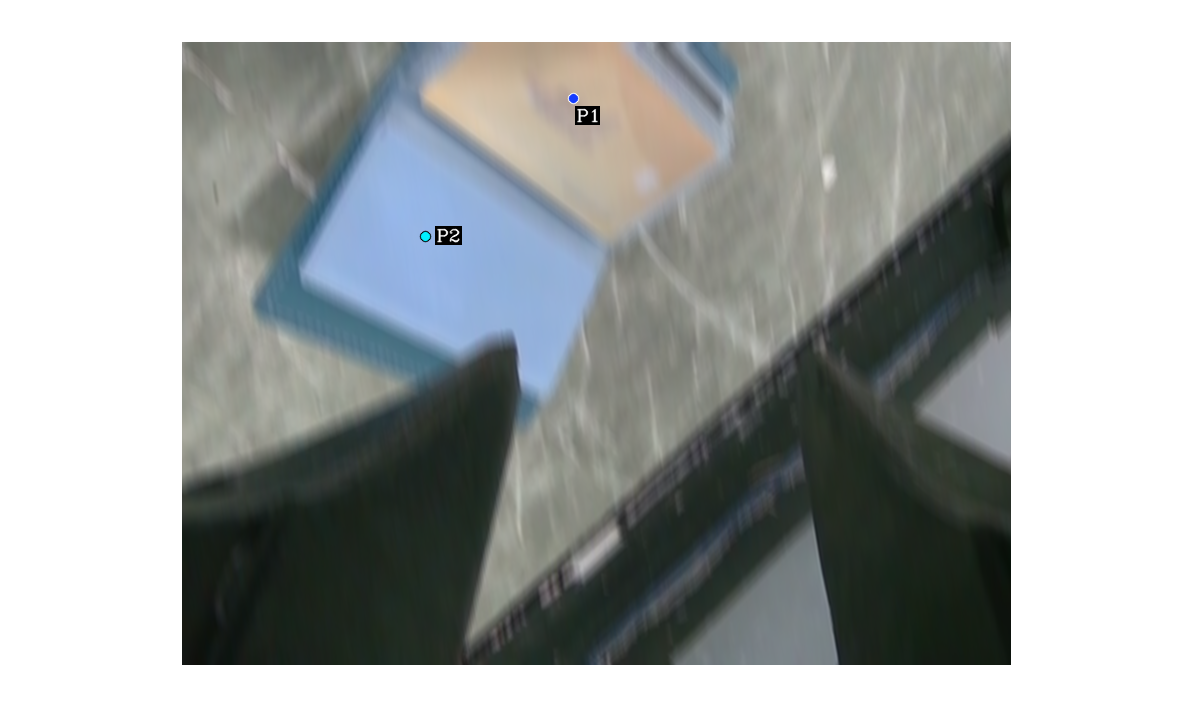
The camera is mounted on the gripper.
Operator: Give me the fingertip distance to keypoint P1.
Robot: 105 millimetres
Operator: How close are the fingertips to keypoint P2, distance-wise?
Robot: 99 millimetres
